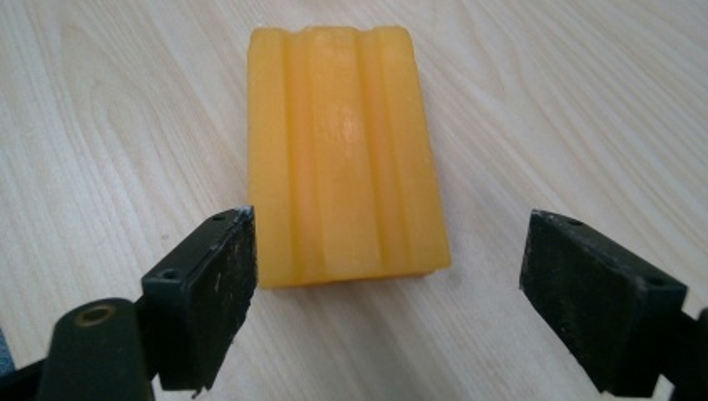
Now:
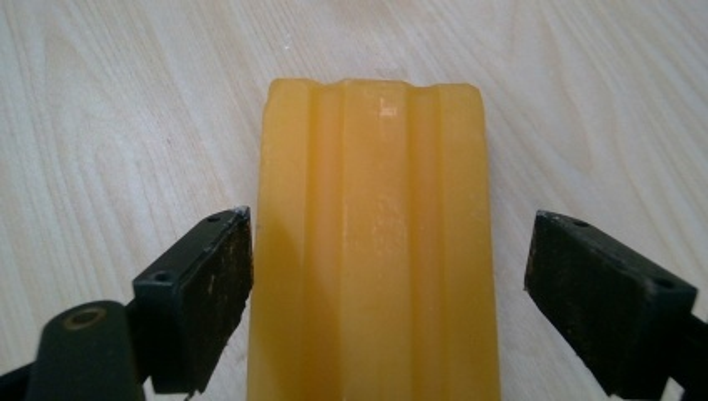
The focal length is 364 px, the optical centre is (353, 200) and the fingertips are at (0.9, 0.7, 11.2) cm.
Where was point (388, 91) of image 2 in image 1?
[340, 34]
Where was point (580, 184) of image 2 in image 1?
[498, 108]
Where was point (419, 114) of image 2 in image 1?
[366, 53]
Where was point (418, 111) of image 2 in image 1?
[364, 51]
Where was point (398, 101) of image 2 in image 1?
[348, 42]
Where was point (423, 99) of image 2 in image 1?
[367, 40]
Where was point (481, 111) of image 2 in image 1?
[410, 43]
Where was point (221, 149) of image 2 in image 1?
[214, 102]
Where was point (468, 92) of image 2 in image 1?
[399, 31]
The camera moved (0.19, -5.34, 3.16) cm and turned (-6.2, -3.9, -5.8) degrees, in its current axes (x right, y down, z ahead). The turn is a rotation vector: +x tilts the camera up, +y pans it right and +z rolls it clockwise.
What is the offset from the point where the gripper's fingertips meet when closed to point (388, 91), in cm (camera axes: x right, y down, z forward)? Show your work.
In image 1: (340, 34)
Lens distortion: small
With the camera's turn undone = (340, 34) rotated by (6.2, 3.9, 5.8) degrees = (385, -16)
Shift in y = -16 - 91 = -107 px
Pixels from centre = -16 - 200 = -216 px
Depth = (focal length × move down - pixels from centre × move ahead) / shift = (364 × (-5.34) - (-216) × 3.16) / (-107) = (-1943.76 - (-682.56)) / (-107) = -1261.2 / (-107) = 11.8 cm
Right of the camera = (x - centre x) × depth / focal length = (388 - 353) × 11.8 / 364 = 1.1 cm
Down from the camera = (y - centre y) × depth / focal length = (91 - 200) × 11.8 / 364 = -3.5 cm
Offset = (right, down, depth) - fingertips = (1.1, -3.5, 11.8) - (0.9, 0.7, 11.2) = (0.2, -4.2, 0.6) cm
Between the fingers? no
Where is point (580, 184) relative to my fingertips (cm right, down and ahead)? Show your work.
In image 1: (498, 108)
Lens distortion: small
With the camera's turn undone = (498, 108) rotated by (6.2, 3.9, 5.8) degrees = (544, 79)
Shift in y = 79 - 184 = -105 px
Pixels from centre = 79 - 200 = -121 px
Depth = (focal length × move down - pixels from centre × move ahead) / shift = (364 × (-5.34) - (-121) × 3.16) / (-105) = (-1943.76 - (-382.36)) / (-105) = -1561.4 / (-105) = 14.9 cm
Right of the camera = (x - centre x) × depth / focal length = (580 - 353) × 14.9 / 364 = 9.3 cm
Down from the camera = (y - centre y) × depth / focal length = (184 - 200) × 14.9 / 364 = -0.7 cm
Offset = (right, down, depth) - fingertips = (9.3, -0.7, 14.9) - (0.9, 0.7, 11.2) = (8.4, -1.4, 3.7) cm
Between the fingers? no
